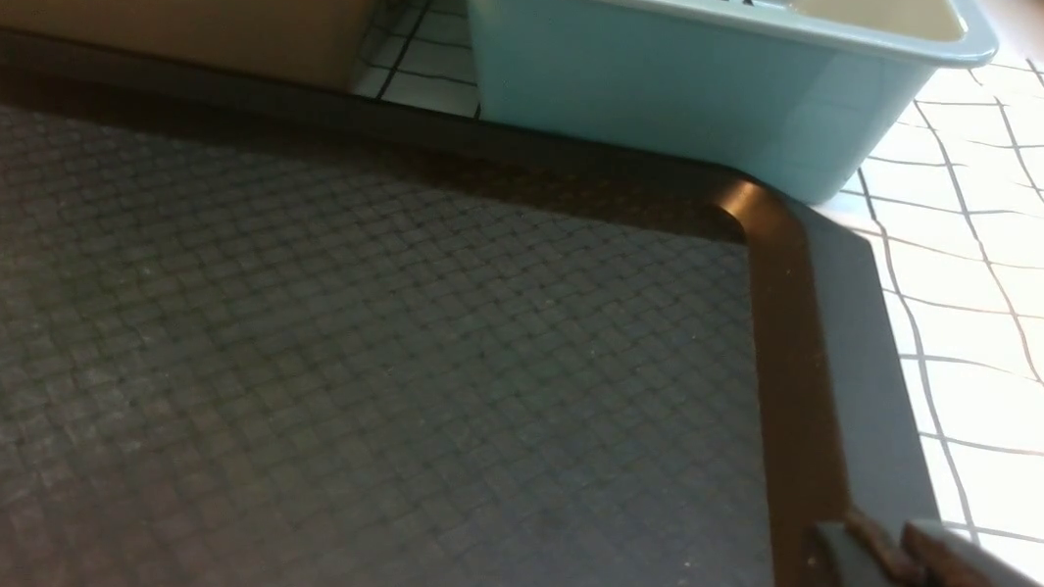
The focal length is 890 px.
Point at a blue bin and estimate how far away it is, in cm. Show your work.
Pixel: (690, 94)
Edge pixels: (480, 95), (916, 95)
Size in the image = 916 − 480 = 436 px
Real size ≈ 16.5 cm
Depth = focal length × real size / size in the image = 890 × 16.5 / 436 = 33.7 cm
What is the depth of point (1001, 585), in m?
0.10
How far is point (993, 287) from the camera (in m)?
0.34
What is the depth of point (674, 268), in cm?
31.9
